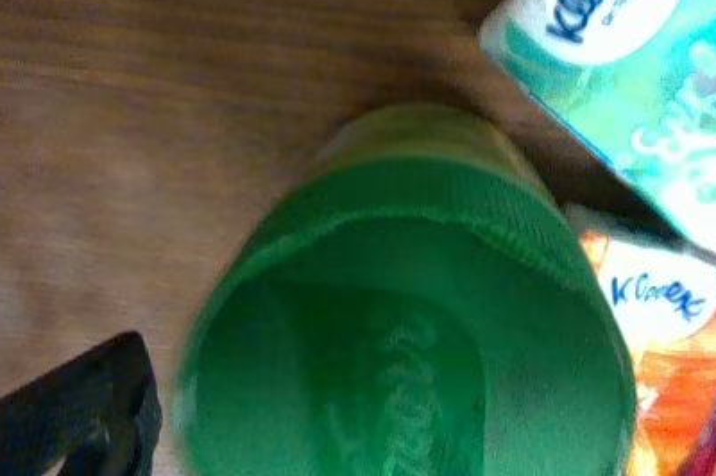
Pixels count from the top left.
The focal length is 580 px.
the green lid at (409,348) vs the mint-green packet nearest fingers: the green lid
